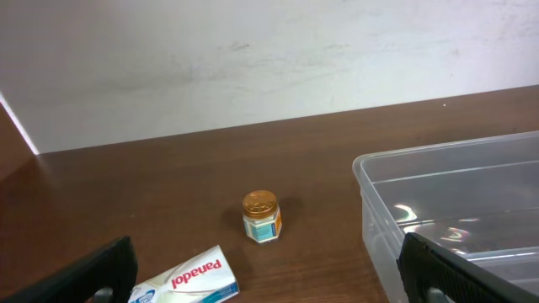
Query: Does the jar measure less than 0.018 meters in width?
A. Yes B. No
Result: B. No
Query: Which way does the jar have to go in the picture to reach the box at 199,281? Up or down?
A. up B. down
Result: B. down
